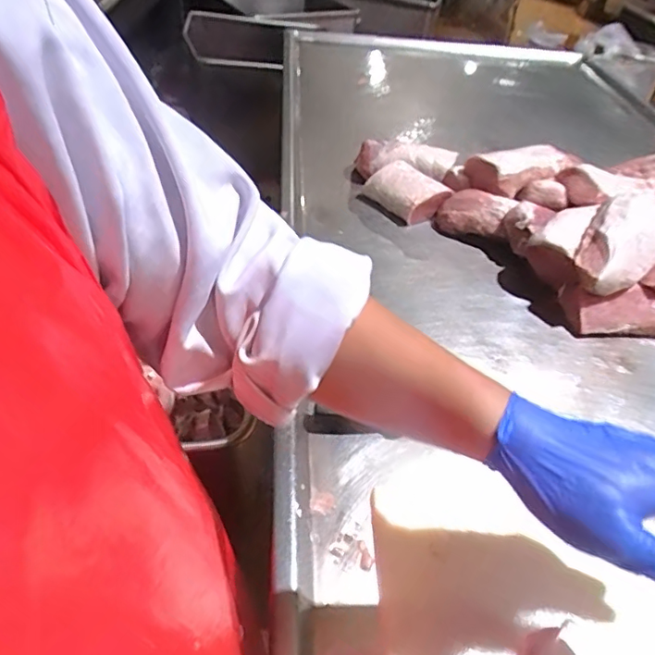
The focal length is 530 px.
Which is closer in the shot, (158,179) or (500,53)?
(158,179)

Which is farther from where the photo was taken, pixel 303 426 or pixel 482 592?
pixel 303 426

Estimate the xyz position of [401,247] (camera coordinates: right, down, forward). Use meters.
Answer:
(0.145, -0.158, 1.051)

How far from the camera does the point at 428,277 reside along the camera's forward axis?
3.202 ft

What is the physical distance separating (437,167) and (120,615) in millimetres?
1090

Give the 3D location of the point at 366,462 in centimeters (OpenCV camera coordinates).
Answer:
(5.0, 17.1, 67.5)

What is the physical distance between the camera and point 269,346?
0.33m

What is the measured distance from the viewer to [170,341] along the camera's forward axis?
354 millimetres

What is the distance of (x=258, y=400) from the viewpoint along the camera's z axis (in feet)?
1.20

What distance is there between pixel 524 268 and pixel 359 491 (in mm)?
548

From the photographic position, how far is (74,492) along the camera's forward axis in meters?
0.21

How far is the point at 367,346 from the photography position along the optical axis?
13.85 inches

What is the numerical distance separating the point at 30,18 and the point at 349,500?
21.99 inches

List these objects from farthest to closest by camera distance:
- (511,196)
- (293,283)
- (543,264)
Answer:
(511,196) > (543,264) > (293,283)

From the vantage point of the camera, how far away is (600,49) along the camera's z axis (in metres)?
2.21

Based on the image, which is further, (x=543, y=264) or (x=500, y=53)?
(x=500, y=53)

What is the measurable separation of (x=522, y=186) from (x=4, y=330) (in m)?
1.02

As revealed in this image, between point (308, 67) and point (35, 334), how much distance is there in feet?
6.04

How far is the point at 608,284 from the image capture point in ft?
2.76

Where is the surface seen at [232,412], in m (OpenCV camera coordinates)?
(-0.248, 0.222, 1.391)

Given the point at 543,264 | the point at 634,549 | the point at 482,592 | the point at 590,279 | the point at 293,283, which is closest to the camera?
the point at 634,549

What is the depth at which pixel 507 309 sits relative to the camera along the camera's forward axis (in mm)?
908

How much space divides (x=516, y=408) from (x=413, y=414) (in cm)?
6.2
